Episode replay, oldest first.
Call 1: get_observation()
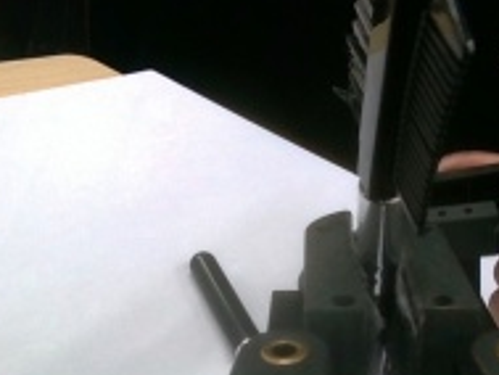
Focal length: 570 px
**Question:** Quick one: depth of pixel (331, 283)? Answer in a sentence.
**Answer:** The range from the camera to pixel (331, 283) is 8 cm.

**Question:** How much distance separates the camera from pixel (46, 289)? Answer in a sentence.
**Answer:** The distance from the camera to pixel (46, 289) comes out to 31 cm.

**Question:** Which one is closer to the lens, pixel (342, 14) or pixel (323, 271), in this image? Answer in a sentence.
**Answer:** Comparing how far pixel (342, 14) and pixel (323, 271) are from the camera, the nearer is pixel (323, 271).

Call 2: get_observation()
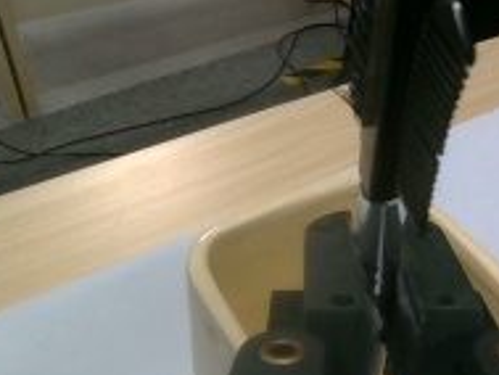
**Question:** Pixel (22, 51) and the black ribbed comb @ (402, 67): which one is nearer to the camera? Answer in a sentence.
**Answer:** Of pixel (22, 51) and the black ribbed comb @ (402, 67), the lower depth value goes to the black ribbed comb @ (402, 67).

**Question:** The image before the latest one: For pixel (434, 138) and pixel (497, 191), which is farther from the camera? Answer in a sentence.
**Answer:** Between pixel (434, 138) and pixel (497, 191), the more distant from the lens is pixel (497, 191).

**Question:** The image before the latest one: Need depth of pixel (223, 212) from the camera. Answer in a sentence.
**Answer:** Measured from the camera, pixel (223, 212) is 42 cm away.

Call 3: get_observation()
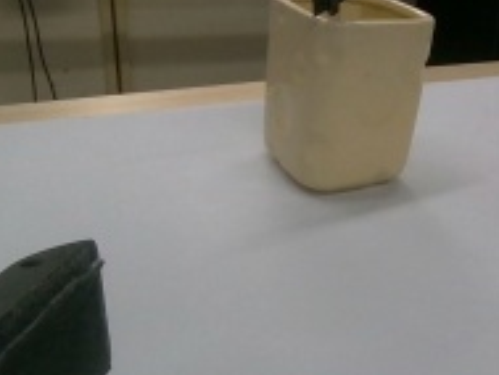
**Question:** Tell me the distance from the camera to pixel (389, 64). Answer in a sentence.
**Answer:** In this image, the depth of pixel (389, 64) is roughly 33 cm.

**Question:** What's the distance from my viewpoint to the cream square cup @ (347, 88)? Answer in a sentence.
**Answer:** The depth of the cream square cup @ (347, 88) is 32 cm.

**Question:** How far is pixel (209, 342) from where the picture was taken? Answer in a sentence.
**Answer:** From the viewpoint of this photo, pixel (209, 342) is 25 cm away.

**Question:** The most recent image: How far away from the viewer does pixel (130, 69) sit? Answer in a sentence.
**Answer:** As far as I can tell, pixel (130, 69) is 158 cm from the camera.

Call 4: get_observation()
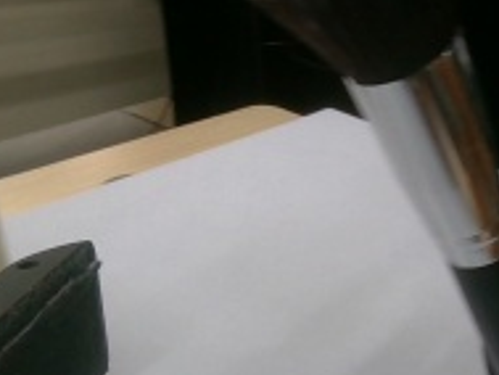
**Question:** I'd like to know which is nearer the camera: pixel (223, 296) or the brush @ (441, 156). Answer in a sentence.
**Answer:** Of pixel (223, 296) and the brush @ (441, 156), the camera is closer to the brush @ (441, 156).

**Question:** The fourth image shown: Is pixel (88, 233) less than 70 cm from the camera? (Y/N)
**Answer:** Y

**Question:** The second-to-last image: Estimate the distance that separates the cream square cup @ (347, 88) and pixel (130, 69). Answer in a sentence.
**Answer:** The cream square cup @ (347, 88) and pixel (130, 69) are 133 cm apart.

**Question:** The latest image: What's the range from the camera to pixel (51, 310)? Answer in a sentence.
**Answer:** The distance from the camera to pixel (51, 310) comes out to 8 cm.

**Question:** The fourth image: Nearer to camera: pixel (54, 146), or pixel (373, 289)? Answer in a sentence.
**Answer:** Of pixel (54, 146) and pixel (373, 289), the lower depth value goes to pixel (373, 289).

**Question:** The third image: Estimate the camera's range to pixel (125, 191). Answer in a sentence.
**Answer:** The distance from the camera to pixel (125, 191) is 36 cm.

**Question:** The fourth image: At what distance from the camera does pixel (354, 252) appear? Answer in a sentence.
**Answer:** Along the camera's viewing axis, pixel (354, 252) is 39 cm out.

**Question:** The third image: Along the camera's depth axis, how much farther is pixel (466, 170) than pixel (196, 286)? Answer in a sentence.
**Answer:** Seen from the camera, pixel (466, 170) lies further off than pixel (196, 286) by about 13 cm.

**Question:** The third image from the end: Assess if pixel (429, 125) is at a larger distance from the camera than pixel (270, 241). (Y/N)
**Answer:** N

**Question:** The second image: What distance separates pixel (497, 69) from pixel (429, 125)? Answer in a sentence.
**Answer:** Taking depth into account, pixel (497, 69) and pixel (429, 125) are 48 cm apart.

